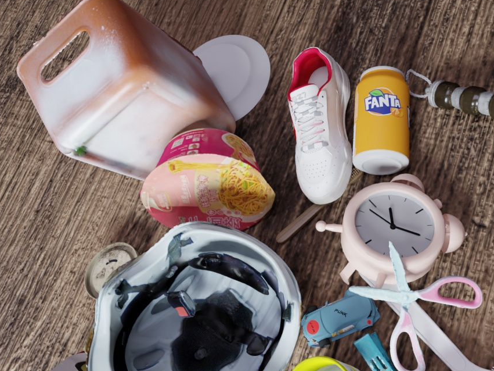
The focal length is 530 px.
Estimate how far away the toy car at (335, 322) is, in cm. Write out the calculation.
Opposite edges: (303, 333), (374, 301)
Physical size across the line of sight: about 10.4 cm
Size in the image = sqrt((374 - 303)^2 + (333 - 301)^2) = 78 px
Distance = focal length * physical size / size in the image = 530 * 10.4 / 78 = 70.7 cm
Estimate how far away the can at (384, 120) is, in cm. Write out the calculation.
Opposite edges: (381, 66), (380, 175)
Physical size across the line of sight: about 15.6 cm
Size in the image = sqrt((381 - 380)^2 + (175 - 66)^2) = 109 px
Distance = focal length * physical size / size in the image = 530 * 15.6 / 109 = 75.9 cm
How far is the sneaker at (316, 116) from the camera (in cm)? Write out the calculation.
Opposite edges: (317, 47), (322, 204)
Physical size across the line of sight: about 22.8 cm
Size in the image = sqrt((322 - 317)^2 + (204 - 47)^2) = 157 px
Distance = focal length * physical size / size in the image = 530 * 22.8 / 157 = 77.0 cm
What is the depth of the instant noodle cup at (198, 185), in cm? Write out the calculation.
Opposite edges: (140, 193), (274, 193)
Physical size across the line of sight: about 19.6 cm
Size in the image = 274 - 140 = 134 px
Distance = focal length * physical size / size in the image = 530 * 19.6 / 134 = 77.5 cm
